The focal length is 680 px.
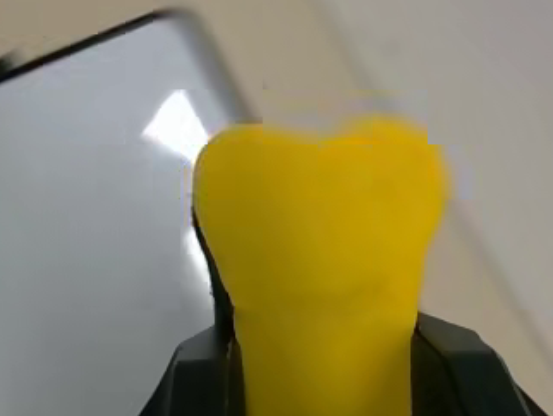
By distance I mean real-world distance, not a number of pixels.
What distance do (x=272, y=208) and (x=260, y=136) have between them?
1.1cm

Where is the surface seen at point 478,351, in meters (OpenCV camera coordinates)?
(0.024, 0.017, 0.079)

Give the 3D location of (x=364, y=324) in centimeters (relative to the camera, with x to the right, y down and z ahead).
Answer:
(1.1, 1.5, 8.5)

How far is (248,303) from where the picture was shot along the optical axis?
0.285 feet

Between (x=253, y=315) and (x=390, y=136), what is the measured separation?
1.21 inches

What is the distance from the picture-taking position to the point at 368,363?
85mm

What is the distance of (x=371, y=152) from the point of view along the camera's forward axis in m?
0.092

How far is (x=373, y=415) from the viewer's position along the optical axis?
8.4cm

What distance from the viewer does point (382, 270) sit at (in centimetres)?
8.8

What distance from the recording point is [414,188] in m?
0.093

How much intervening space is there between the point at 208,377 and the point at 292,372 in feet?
0.044

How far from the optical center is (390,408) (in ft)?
0.278

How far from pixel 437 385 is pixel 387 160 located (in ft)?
0.103

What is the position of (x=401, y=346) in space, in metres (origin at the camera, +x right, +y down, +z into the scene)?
(0.016, 0.018, 0.087)

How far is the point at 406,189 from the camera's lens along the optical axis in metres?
0.092

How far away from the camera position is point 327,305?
0.085 meters
